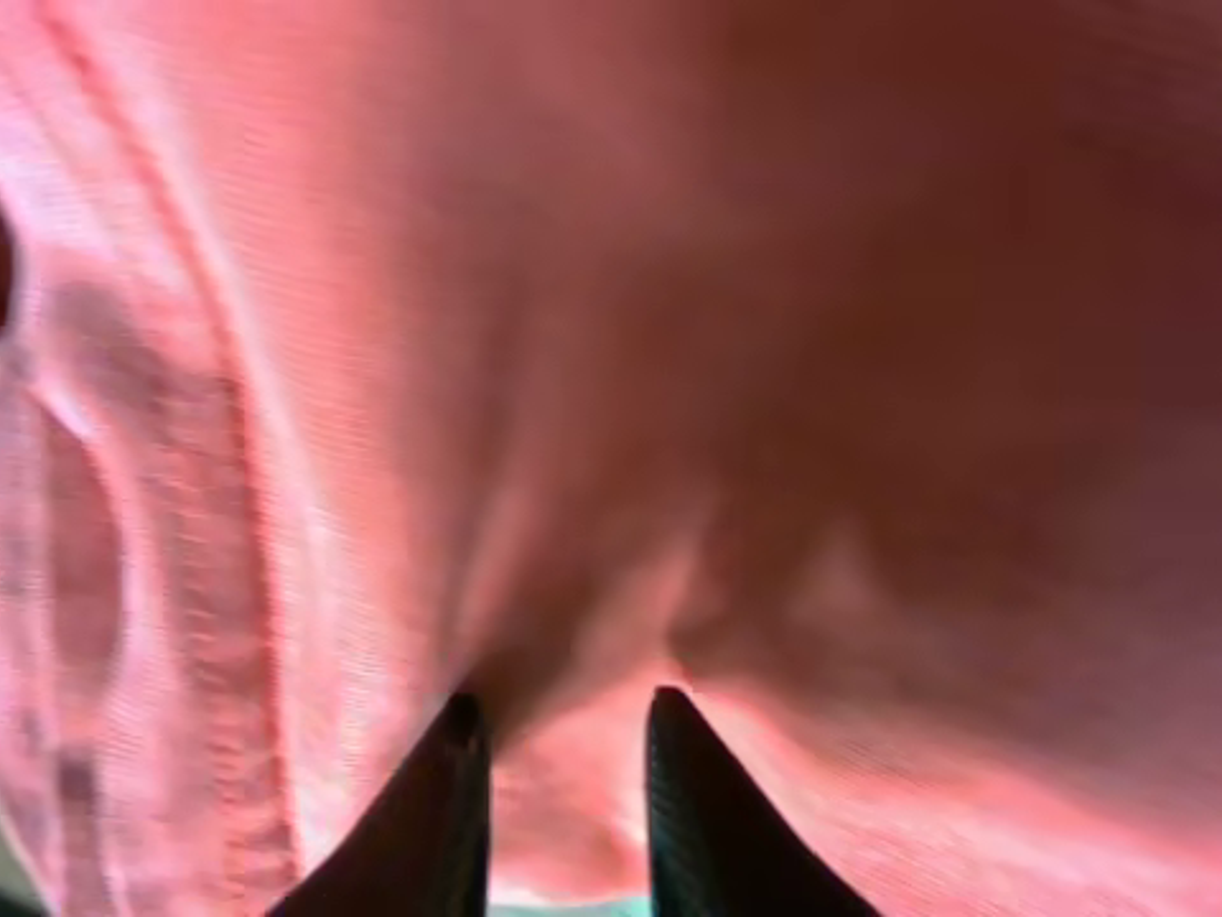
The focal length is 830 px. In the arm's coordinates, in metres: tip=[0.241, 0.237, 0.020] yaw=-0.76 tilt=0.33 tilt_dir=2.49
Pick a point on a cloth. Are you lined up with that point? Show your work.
Cloth: at (759, 355)
Where the gripper would land: (610, 650)
Error right in the image ≈ 0.015 m
Error up in the image ≈ 0.043 m
Image right, in the arm's axes = (cos(yaw), sin(yaw)) = (cos(-0.76), sin(-0.76)) = (0.725, -0.689)
Image up, in the arm's axes = (-sin(yaw), cos(yaw)) = (0.689, 0.725)
Move = error right * image right + error up * image up = 0.015 * (0.725, -0.689) + 0.043 * (0.689, 0.725) = (0.041, 0.021) m
Target = tip + move = (0.241, 0.237) + (0.041, 0.021) = (0.282, 0.258) m
Length of the move = sqrt(0.041^2 + 0.021^2) = 0.046 m
Lined up (within 0.02 m)? 0.046 >= 0.02, so no
